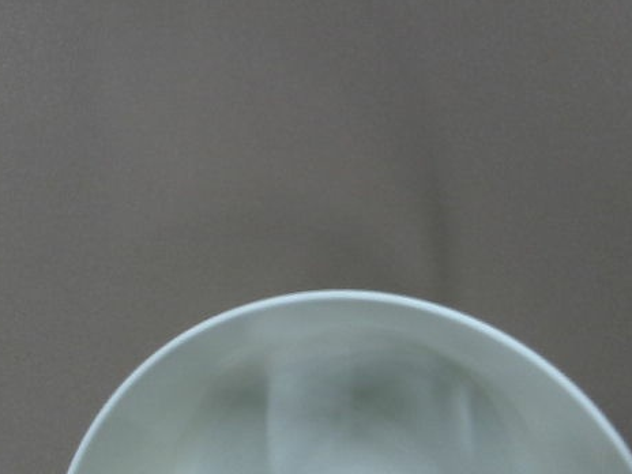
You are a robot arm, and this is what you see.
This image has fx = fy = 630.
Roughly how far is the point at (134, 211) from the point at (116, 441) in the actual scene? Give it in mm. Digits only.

61

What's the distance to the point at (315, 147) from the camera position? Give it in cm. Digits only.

16.9

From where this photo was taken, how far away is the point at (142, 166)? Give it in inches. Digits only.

6.8

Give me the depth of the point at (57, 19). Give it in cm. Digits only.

17.9

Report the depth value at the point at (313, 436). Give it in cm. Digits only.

16.0

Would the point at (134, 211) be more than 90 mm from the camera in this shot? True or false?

True.

